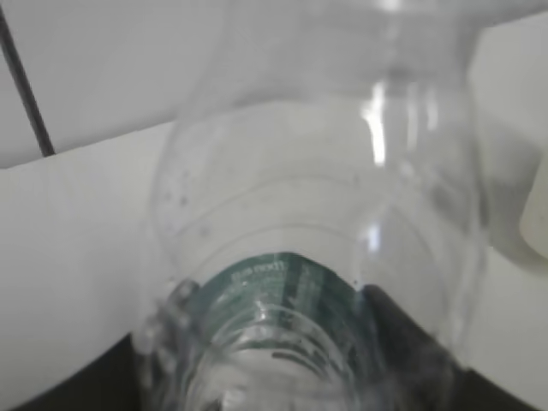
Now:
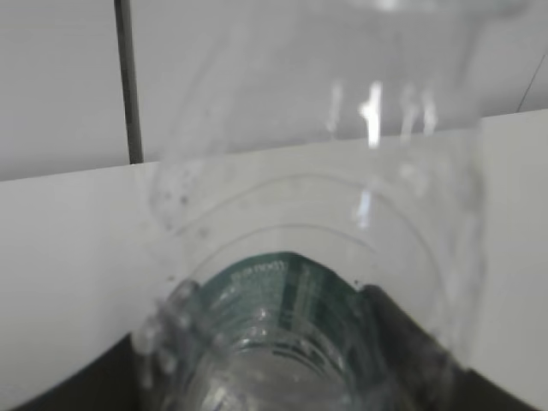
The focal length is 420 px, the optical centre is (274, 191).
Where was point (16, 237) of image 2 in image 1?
out of view
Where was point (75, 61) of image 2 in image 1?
out of view
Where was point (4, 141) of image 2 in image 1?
out of view
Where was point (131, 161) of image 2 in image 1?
[45, 153]
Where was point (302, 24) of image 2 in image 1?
[177, 14]
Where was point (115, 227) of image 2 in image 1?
[38, 220]
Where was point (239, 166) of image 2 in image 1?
[143, 146]
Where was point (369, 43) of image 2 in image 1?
[246, 18]
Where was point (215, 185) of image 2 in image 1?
[122, 168]
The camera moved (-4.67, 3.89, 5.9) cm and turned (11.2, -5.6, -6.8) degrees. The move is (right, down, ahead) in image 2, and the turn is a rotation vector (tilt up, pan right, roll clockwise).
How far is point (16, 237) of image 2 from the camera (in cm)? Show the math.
Same point in image 1: out of view, so can't triangulate
Depth by eye ≈ 21.7 cm
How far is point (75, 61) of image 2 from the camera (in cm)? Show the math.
Same point in image 1: out of view, so can't triangulate
Depth by eye ≈ 24.0 cm
